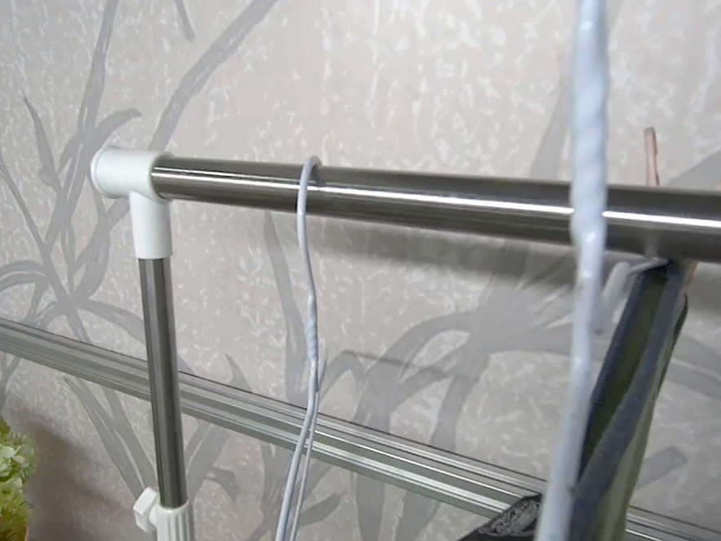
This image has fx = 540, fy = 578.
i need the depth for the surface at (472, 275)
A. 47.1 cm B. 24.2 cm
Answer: A
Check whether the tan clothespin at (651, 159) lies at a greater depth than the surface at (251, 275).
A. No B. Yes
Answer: A
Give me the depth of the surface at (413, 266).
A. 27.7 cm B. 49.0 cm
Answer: B
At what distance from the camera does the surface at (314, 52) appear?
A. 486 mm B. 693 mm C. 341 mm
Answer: A
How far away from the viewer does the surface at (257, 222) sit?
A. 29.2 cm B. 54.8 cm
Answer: B
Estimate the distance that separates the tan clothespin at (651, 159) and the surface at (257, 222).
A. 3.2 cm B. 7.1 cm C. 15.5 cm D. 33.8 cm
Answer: D
